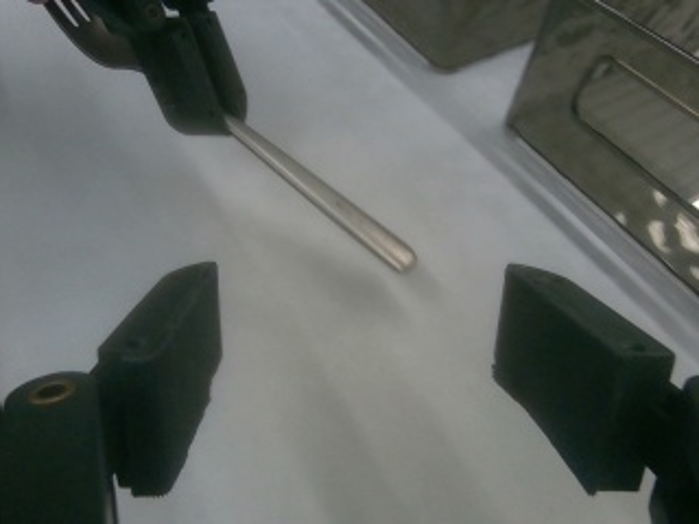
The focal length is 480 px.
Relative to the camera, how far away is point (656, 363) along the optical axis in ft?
0.231

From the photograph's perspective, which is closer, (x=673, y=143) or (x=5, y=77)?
(x=673, y=143)

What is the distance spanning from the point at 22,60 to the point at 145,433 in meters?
0.309

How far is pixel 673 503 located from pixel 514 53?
11.21 inches

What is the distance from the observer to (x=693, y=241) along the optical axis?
0.641 feet

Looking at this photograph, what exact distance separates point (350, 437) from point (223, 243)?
0.100 m

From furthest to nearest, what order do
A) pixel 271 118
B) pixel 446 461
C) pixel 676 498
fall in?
pixel 271 118 → pixel 446 461 → pixel 676 498

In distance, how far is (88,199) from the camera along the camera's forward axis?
0.221 meters

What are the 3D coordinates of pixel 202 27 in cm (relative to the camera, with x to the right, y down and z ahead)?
(-5.2, -8.2, 16.2)

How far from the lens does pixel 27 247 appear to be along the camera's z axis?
0.674ft

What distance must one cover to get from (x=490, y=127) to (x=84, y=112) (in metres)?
0.223

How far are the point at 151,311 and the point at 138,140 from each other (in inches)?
7.79

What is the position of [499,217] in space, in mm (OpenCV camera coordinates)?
(69, -21, 226)

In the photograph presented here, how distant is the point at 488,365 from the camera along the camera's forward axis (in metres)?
0.186

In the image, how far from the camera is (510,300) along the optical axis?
0.320 feet

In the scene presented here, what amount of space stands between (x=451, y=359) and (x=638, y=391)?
117 millimetres

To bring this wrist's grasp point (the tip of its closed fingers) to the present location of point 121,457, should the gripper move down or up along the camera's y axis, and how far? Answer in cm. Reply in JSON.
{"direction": "down", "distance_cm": 2.2}

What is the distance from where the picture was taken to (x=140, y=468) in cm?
6.7

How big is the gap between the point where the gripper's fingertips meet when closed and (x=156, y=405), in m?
0.057

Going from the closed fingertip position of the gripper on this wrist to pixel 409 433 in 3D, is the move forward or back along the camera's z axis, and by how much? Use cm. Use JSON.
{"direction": "forward", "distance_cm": 5.8}

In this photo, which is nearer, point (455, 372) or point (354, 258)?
point (455, 372)

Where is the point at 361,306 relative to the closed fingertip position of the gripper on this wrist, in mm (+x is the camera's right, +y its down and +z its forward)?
(4, 12, 85)

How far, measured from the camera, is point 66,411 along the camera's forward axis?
0.059m

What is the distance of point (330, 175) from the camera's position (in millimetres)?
235

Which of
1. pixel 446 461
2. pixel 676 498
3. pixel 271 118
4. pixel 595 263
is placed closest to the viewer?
pixel 676 498

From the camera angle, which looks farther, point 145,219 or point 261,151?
point 145,219

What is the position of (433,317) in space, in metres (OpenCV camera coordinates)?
(0.034, 0.023, 0.196)
